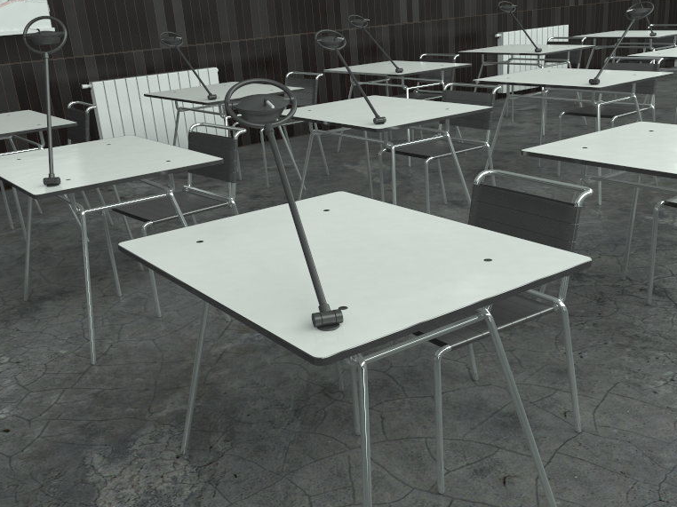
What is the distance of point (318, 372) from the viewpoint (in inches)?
105

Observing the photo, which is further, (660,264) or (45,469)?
(660,264)

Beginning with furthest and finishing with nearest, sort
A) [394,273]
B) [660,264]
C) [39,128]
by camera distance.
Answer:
[39,128], [660,264], [394,273]

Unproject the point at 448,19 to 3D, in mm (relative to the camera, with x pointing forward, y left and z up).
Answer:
(7845, -1092, 2335)

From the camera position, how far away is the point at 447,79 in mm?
6101

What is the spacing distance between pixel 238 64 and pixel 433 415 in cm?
485

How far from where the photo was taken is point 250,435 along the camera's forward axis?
91.3 inches

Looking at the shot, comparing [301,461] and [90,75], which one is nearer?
[301,461]

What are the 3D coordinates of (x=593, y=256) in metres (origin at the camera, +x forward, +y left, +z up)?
(3.58, -1.16, -0.01)

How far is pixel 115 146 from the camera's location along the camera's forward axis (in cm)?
335

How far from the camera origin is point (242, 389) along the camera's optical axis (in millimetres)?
2589

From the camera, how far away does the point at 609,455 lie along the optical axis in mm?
2114

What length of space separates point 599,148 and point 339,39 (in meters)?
1.49

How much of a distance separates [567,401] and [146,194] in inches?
143

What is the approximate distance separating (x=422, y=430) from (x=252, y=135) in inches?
193

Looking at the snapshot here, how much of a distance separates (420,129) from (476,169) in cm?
163

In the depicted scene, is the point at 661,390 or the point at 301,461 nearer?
the point at 301,461

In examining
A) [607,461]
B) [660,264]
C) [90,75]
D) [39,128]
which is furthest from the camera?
[90,75]

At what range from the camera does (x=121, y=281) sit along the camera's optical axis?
3.66 meters

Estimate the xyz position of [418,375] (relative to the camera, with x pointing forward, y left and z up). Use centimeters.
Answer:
(260, -27, -40)

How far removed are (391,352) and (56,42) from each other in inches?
72.1

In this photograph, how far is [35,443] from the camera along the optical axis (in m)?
2.35

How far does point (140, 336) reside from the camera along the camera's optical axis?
3051 millimetres
